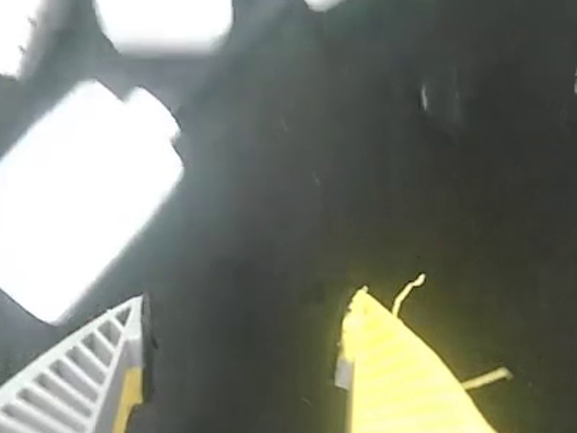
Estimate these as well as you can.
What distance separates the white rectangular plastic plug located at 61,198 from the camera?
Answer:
The white rectangular plastic plug located at 61,198 sits about 15.5 centimetres away.
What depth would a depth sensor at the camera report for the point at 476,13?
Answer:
Around 19.8 centimetres.
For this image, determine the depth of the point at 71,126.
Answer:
15.8 centimetres or so.
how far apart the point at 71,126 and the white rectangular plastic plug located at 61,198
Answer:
About 1.9 centimetres, straight-line.
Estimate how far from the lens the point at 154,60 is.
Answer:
It's 17.5 centimetres away.
